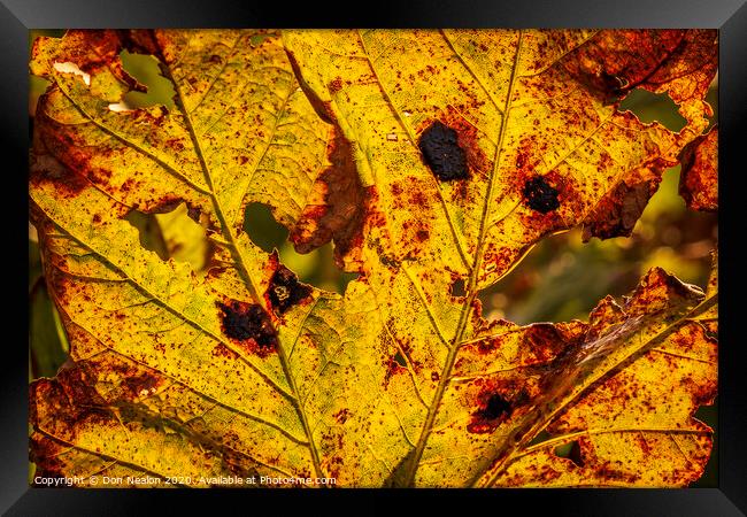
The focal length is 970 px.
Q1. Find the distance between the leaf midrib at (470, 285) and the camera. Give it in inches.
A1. around 7.7 in

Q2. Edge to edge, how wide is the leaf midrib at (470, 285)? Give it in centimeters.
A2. around 0.2 cm

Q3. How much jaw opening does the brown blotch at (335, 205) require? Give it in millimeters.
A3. around 11 mm

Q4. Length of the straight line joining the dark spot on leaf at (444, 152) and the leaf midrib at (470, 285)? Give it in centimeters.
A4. around 2.7 cm

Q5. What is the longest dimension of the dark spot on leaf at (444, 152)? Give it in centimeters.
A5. around 1.2 cm

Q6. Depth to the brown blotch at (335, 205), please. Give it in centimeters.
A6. around 19.6 cm

